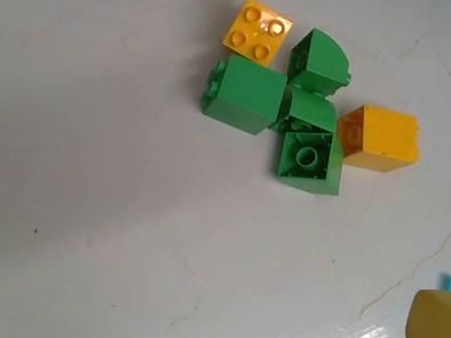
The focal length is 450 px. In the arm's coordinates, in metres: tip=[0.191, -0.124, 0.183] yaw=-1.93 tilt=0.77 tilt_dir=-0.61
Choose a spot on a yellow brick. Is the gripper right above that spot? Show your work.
Yellow brick: pixel (256, 34)
Going straight down, the gripper lands at: (111, 296)
Offset right in the image ≈ 0.081 m
Offset up in the image ≈ 0.151 m
Image right, in the arm's axes = (cos(yaw), sin(yaw)) = (cos(-1.93), sin(-1.93)) = (-0.352, -0.936)
Image up, in the arm's axes = (-sin(yaw), cos(yaw)) = (0.936, -0.352)
Move = offset right × image right + offset up × image up = 0.081 × (-0.352, -0.936) + 0.151 × (0.936, -0.352) = (0.113, -0.129) m
Goal = tip + move = (0.191, -0.124) + (0.113, -0.129) = (0.304, -0.253) m
Length of the move = √(0.113² + (-0.129)²) = 0.171 m
Lined up (within 0.02 m)? 0.171 ≥ 0.02, so no
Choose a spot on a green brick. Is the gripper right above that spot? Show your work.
Green brick: pixel (244, 94)
Going straight down, the gripper lands at: (111, 296)
Offset right in the image ≈ 0.073 m
Offset up in the image ≈ 0.114 m
Image right, in the arm's axes = (cos(yaw), sin(yaw)) = (cos(-1.93), sin(-1.93)) = (-0.352, -0.936)
Image up, in the arm's axes = (-sin(yaw), cos(yaw)) = (0.936, -0.352)
Move = offset right × image right + offset up × image up = 0.073 × (-0.352, -0.936) + 0.114 × (0.936, -0.352) = (0.081, -0.108) m
Goal = tip + move = (0.191, -0.124) + (0.081, -0.108) = (0.272, -0.232) m
Length of the move = √(0.081² + (-0.108)²) = 0.135 m
Lined up (within 0.02 m)? 0.135 ≥ 0.02, so no
